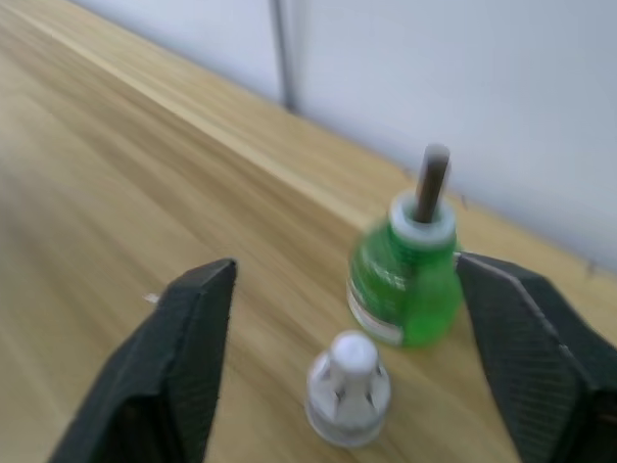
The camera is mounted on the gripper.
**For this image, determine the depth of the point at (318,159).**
25.1 cm

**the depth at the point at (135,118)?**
29.2 cm

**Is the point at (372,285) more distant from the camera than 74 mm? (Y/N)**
Y

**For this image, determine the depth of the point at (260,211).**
22.0 cm

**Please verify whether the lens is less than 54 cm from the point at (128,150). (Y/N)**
Y

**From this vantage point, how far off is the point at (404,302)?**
14.3 cm

